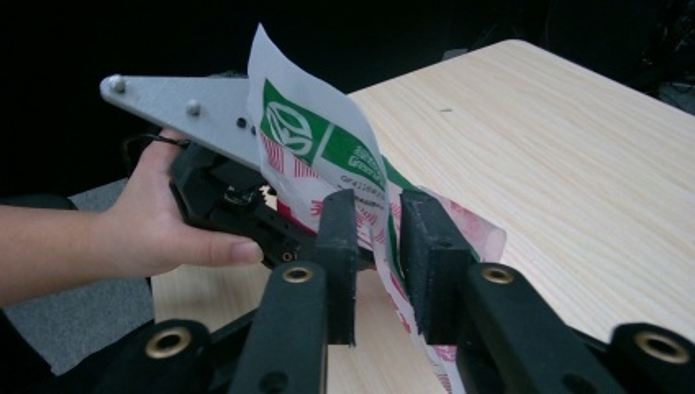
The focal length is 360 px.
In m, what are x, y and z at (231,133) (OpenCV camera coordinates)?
(-0.048, -0.026, 0.148)

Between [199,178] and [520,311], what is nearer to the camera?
[520,311]

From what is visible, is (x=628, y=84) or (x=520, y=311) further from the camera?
(x=628, y=84)

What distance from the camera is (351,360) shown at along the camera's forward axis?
0.26 m

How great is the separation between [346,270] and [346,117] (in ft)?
0.15

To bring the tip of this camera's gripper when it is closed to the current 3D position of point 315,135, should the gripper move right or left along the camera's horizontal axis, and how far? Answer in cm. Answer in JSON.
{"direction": "left", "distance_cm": 2.0}

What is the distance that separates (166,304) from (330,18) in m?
1.09

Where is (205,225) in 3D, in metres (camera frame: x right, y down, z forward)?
(-0.079, 0.016, 0.200)

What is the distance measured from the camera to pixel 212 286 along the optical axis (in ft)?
1.03

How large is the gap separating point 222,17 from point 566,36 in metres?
1.20

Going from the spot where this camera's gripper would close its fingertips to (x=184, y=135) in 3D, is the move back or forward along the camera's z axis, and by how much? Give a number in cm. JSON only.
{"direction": "forward", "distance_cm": 2.8}

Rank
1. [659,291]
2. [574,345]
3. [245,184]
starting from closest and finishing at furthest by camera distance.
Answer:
[574,345]
[245,184]
[659,291]

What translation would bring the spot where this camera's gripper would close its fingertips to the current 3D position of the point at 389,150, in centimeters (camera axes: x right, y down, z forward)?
(4.1, -6.1, 30.5)

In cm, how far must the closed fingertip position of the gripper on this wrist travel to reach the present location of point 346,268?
3.9

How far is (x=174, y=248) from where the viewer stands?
0.20 metres

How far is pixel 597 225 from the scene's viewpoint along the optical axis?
0.32m

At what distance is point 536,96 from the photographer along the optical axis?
46.1 cm

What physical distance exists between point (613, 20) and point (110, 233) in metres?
1.60

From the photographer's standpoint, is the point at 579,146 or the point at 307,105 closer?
the point at 307,105

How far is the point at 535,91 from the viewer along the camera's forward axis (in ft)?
1.54

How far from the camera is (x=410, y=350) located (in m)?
0.26

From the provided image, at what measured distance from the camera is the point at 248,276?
1.041 feet

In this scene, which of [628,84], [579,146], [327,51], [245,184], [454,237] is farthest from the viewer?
[628,84]

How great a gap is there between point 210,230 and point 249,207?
2.7 cm

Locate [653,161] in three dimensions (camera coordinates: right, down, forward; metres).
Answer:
(0.313, -0.036, 0.362)

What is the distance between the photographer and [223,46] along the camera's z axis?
109.5cm

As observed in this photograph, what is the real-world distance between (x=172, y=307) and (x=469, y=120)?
379 mm
